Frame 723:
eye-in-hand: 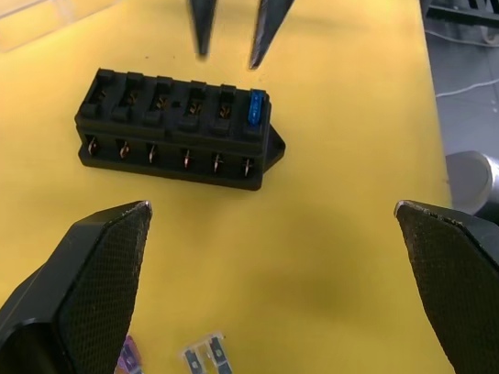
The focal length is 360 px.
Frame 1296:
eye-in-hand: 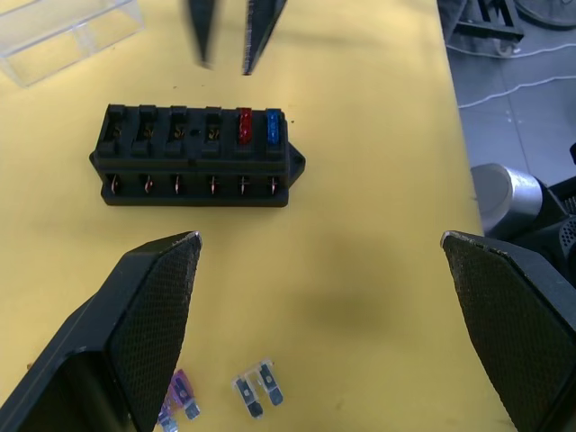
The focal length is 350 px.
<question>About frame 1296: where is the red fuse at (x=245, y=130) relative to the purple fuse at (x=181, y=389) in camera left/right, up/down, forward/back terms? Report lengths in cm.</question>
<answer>right by 2.2 centimeters, up by 10.8 centimeters and forward by 3.1 centimeters</answer>
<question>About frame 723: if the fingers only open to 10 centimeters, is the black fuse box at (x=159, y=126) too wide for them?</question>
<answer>nope</answer>
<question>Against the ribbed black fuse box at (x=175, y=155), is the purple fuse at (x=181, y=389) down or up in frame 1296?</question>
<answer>down</answer>
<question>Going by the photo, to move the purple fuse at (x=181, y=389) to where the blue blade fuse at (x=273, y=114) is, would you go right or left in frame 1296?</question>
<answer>right</answer>
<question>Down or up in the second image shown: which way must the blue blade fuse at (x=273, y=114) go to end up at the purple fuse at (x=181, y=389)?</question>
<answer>down</answer>
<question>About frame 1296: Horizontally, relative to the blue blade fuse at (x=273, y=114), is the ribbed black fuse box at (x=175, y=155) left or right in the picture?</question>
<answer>left</answer>
